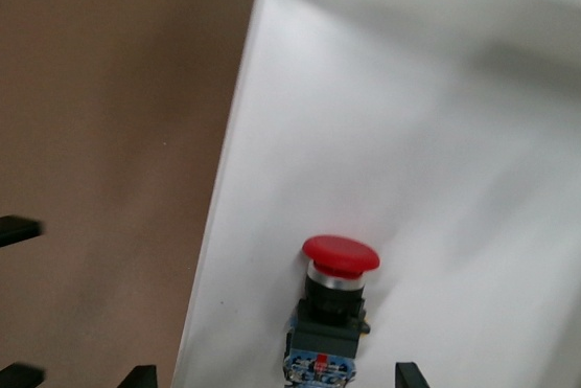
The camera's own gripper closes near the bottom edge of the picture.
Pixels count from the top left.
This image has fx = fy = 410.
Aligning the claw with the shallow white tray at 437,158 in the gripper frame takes eight centimetres to the right and nine centimetres up.
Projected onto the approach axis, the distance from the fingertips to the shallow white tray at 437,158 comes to six centimetres.
